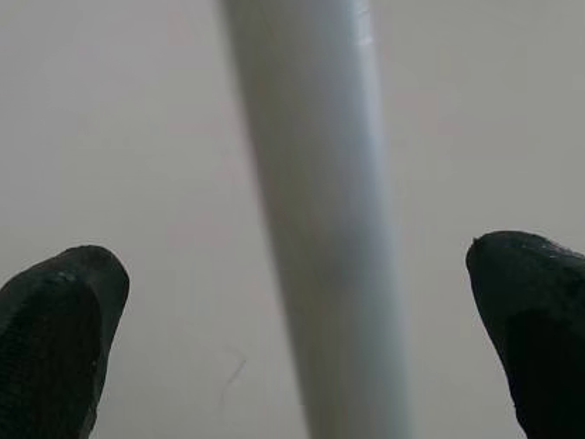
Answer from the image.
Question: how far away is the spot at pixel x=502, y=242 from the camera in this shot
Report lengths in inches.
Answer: 3.5

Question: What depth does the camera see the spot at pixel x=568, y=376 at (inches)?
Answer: 2.8

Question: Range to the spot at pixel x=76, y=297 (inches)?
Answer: 3.0

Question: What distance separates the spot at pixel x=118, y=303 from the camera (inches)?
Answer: 3.6

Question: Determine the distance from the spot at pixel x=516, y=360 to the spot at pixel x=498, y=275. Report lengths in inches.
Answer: 0.5

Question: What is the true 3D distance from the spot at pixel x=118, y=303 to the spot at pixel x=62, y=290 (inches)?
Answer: 0.7

